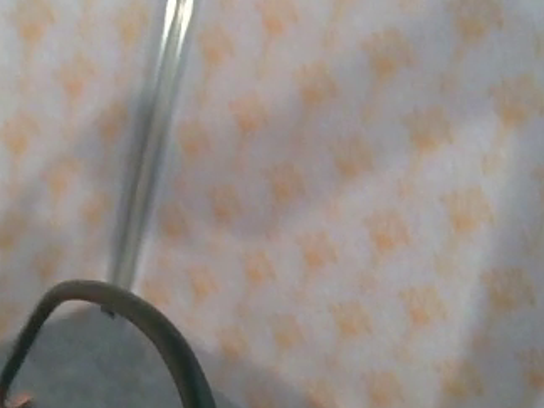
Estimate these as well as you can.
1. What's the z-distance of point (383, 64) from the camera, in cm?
72.9
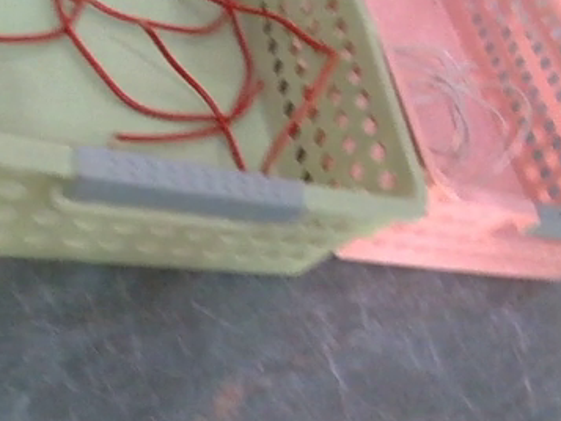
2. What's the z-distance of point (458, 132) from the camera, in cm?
45.3
